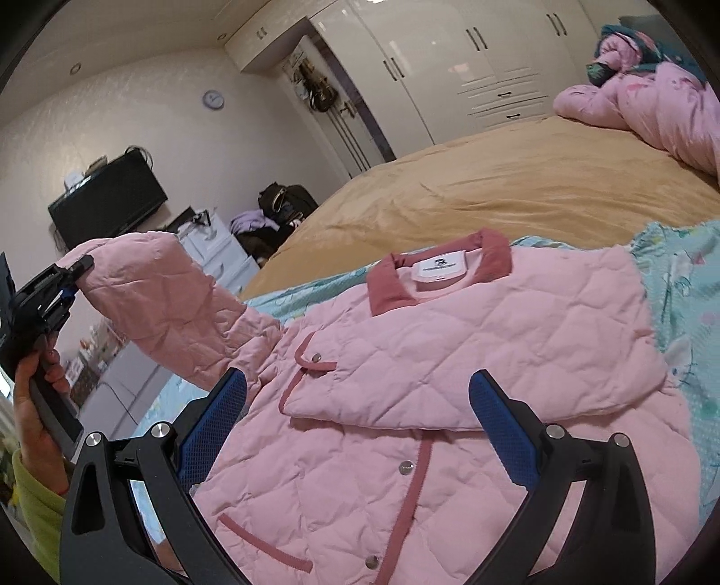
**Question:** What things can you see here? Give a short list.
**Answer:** Pink quilted jacket, bed, wardrobe, wall clock, black screen, bag, grippers

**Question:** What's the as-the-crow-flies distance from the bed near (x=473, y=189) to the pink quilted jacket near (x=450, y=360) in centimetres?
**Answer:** 60 centimetres

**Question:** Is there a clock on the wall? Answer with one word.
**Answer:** Yes

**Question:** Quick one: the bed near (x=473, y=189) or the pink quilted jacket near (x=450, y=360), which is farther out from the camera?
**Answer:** the bed

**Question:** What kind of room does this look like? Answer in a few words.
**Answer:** A bedroom

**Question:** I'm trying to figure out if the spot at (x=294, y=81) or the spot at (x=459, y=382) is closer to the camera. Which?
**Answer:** the spot at (x=459, y=382)

